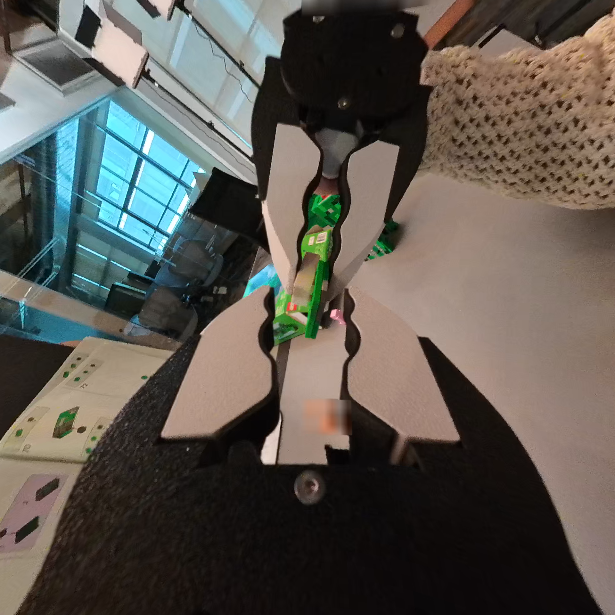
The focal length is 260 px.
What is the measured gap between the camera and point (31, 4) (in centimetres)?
276.6

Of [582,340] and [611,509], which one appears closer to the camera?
[611,509]

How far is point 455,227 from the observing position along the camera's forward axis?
374 millimetres

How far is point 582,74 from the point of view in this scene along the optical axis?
177mm

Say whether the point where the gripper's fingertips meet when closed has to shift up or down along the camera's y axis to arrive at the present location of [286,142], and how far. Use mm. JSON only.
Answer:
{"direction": "up", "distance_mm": 80}

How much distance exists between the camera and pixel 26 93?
8.166 ft

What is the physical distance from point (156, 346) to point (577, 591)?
4.011m

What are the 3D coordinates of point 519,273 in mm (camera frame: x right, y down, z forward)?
(229, -37, 279)

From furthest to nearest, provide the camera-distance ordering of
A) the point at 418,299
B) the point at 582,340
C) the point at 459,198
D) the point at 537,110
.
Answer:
the point at 459,198
the point at 418,299
the point at 582,340
the point at 537,110

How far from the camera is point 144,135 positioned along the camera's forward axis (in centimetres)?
408.4

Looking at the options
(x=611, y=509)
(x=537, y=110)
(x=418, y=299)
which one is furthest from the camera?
(x=418, y=299)

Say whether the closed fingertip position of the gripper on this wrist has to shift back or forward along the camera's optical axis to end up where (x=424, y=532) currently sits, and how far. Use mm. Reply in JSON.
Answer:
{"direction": "back", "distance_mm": 100}

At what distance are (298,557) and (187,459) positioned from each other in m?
0.030

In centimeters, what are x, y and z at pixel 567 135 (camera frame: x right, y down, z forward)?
(19.3, -12.8, 19.2)

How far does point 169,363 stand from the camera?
8.1 centimetres

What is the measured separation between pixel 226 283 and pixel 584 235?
3855mm

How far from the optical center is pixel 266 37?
313.9cm

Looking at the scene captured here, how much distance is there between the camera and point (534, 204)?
0.992 ft

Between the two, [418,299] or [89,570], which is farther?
[418,299]

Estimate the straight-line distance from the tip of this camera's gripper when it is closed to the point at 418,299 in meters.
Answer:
0.271

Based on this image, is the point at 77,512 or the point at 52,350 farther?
the point at 52,350

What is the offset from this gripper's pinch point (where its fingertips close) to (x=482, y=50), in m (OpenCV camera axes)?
(0.360, -0.520, 0.387)

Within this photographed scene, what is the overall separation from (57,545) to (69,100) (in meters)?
4.310

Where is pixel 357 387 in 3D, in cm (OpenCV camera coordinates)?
(1.4, 2.3, 7.4)

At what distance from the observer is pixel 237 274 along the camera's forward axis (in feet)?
12.374

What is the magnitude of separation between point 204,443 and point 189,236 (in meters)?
4.316

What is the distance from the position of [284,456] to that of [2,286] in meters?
4.049
